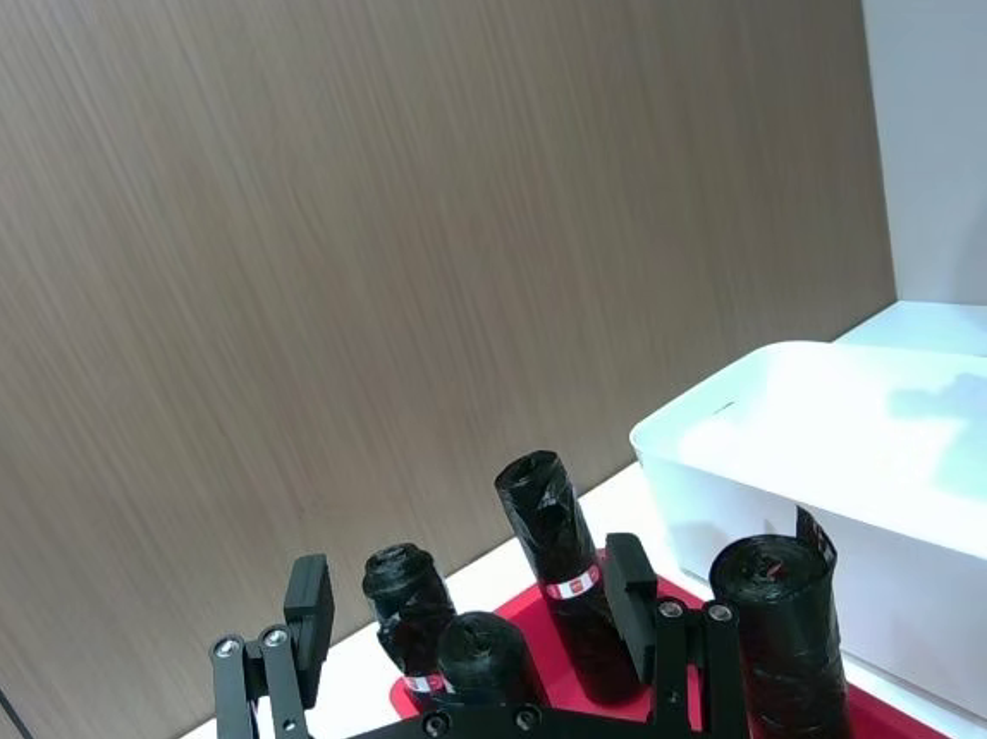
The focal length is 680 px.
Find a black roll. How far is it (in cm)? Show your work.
Position in the image: (533, 487)
Edges: (521, 457), (625, 699)
Span in pixels = √((625 − 521)² + (699 − 457)²) = 263 px
Actual span ≈ 16.3 cm
Depth = focal length × actual span / span in pixels = 680 × 16.3 / 263 = 42.1 cm
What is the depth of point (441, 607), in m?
0.37
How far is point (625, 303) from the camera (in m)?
0.66
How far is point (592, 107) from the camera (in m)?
0.62
